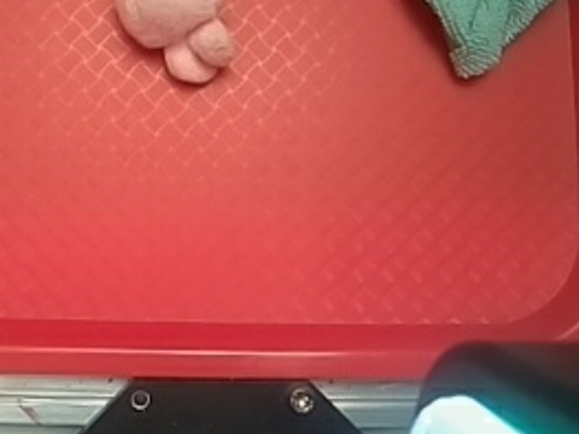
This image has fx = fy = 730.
Looking through the camera, the tray at <106, 252> is about 0.28m away.
Measured from the camera, pixel <58, 205> is 0.28m away.
Looking through the camera, pixel <307, 45> is about 0.30m away.
The camera is separated from pixel <522, 164> by 0.32m.
